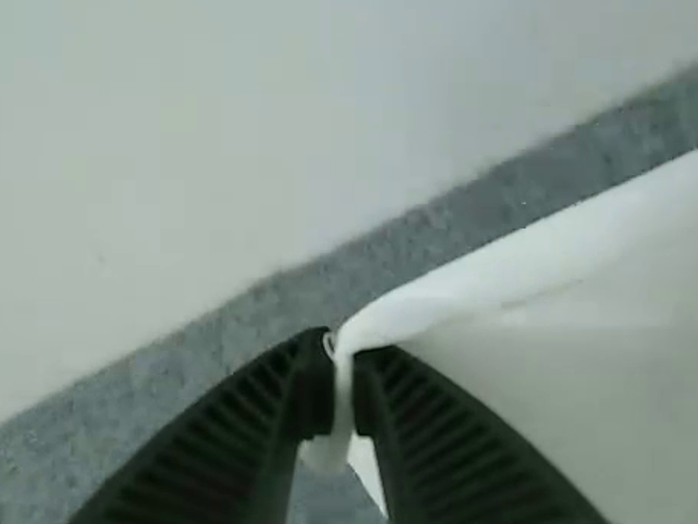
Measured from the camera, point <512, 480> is 88 mm away.
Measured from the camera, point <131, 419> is 353 mm away.
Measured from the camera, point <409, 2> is 263 mm away.
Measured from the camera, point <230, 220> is 337 mm away.
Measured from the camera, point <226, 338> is 350 mm away.
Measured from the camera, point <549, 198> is 299 mm away.
